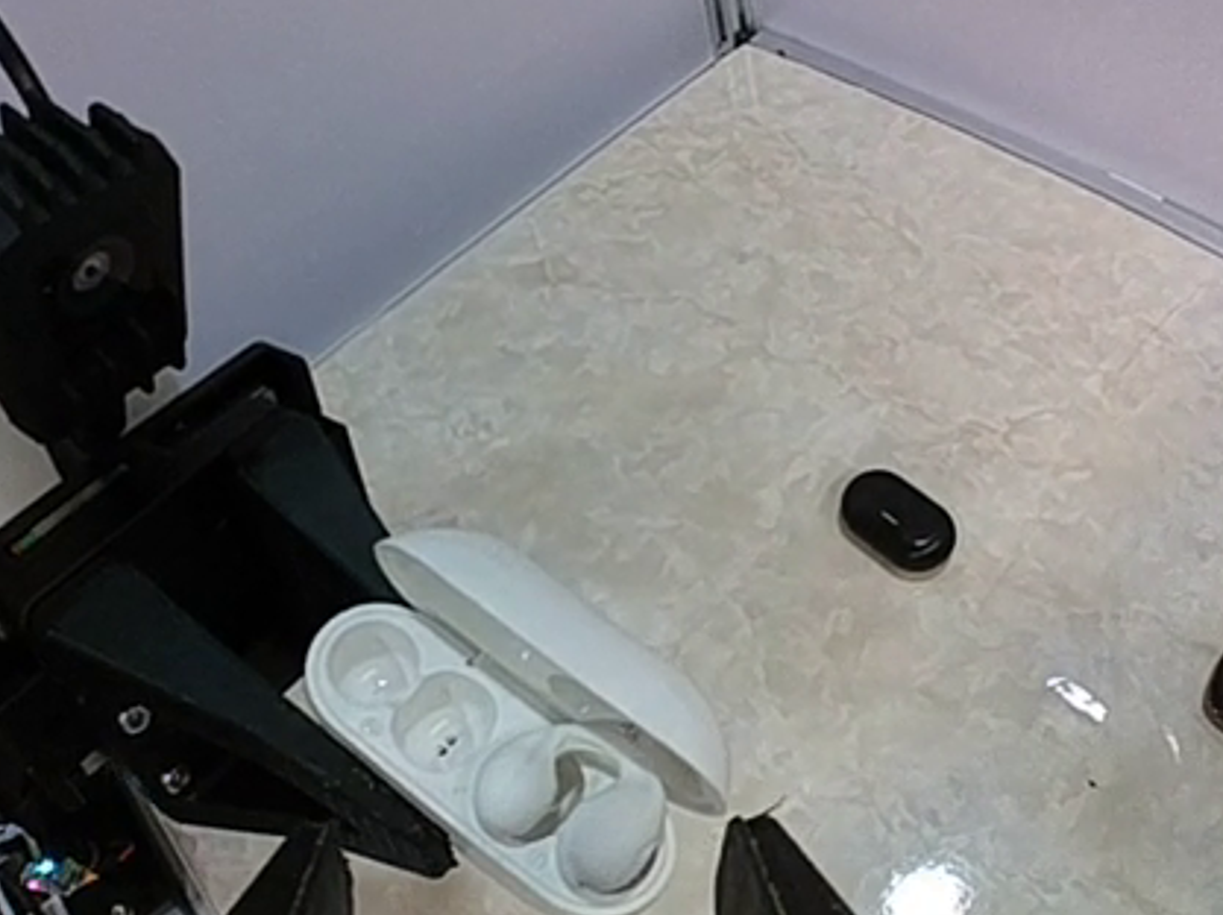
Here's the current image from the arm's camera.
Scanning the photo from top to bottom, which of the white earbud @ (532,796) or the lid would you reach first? The lid
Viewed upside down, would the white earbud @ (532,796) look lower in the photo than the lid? No
